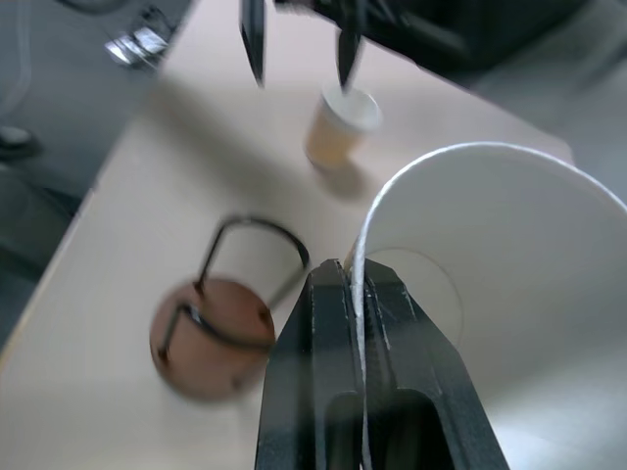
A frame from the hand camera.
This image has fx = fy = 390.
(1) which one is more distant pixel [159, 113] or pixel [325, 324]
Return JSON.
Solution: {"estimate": "pixel [159, 113]"}
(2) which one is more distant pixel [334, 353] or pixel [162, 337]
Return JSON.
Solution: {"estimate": "pixel [162, 337]"}
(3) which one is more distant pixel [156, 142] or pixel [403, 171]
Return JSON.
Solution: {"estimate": "pixel [156, 142]"}
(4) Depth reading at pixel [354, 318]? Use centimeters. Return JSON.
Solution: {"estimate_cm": 6.8}
